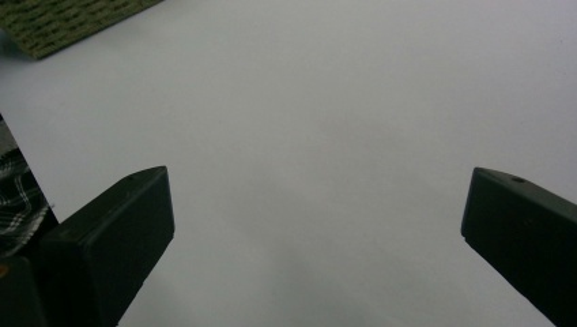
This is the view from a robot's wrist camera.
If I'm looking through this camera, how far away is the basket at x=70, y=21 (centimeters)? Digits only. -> 33.4
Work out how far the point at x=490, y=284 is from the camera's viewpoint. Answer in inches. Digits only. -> 6.5
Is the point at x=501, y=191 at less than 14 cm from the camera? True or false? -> True
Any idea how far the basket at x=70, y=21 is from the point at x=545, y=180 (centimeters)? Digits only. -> 47.5
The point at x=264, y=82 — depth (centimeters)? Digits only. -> 28.1
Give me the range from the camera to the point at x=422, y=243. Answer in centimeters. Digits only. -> 18.3
